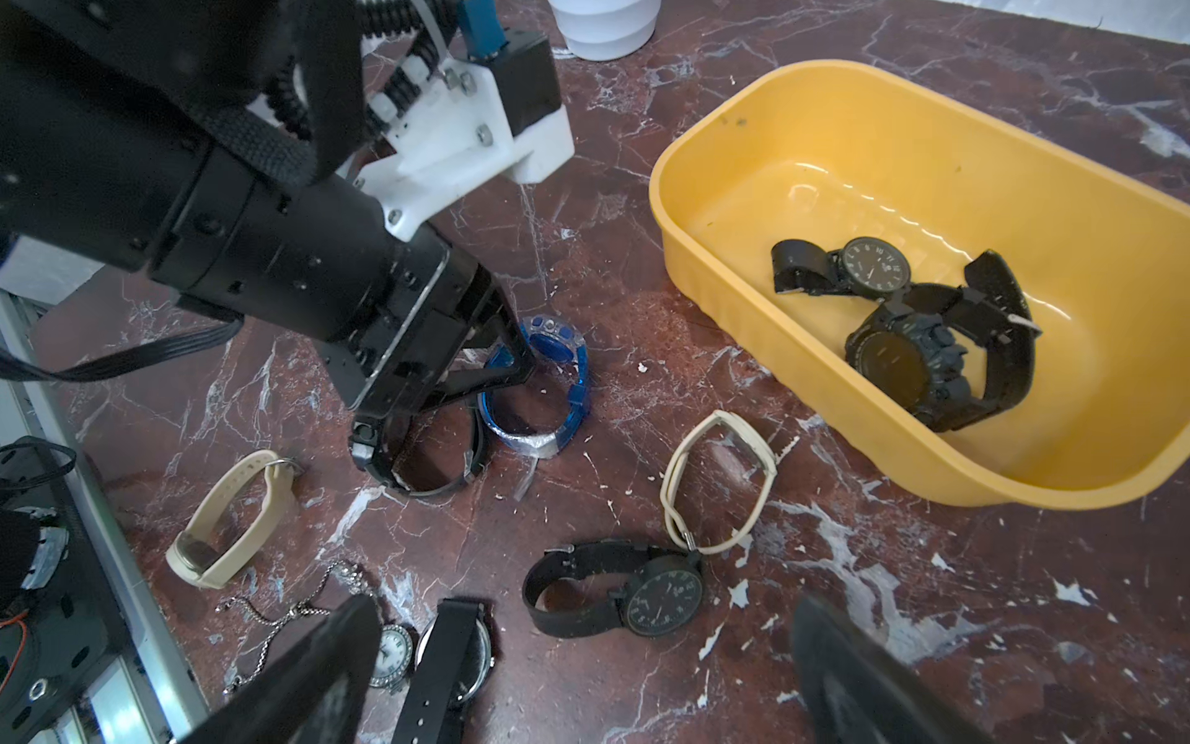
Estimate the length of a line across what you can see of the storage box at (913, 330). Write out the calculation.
Real span ≈ 17.5 cm
Edge pixels: (861, 451), (1004, 122)
Span in the image = sqrt((1004 - 861)^2 + (451 - 122)^2) = 359 px
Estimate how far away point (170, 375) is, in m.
0.329
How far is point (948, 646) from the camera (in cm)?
18.6
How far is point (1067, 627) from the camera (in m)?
0.183
